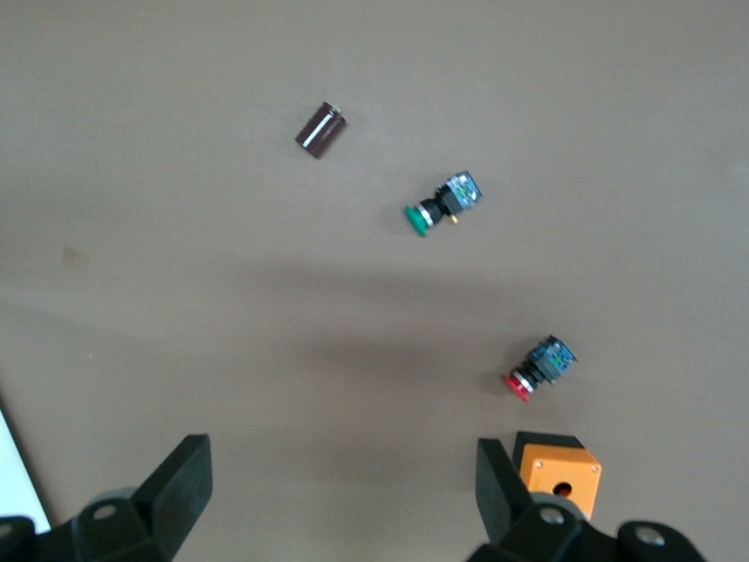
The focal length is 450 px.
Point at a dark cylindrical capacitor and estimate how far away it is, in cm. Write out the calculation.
Pixel: (325, 123)
Edge pixels: (305, 149), (336, 110)
Apparent span = √((336 - 305)² + (149 - 110)²) = 50 px
Actual span ≈ 5.0 cm
Depth = focal length × actual span / apparent span = 450 × 5.0 / 50 = 45.0 cm
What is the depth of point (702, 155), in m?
0.50
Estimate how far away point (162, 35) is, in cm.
47.6
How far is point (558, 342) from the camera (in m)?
0.52
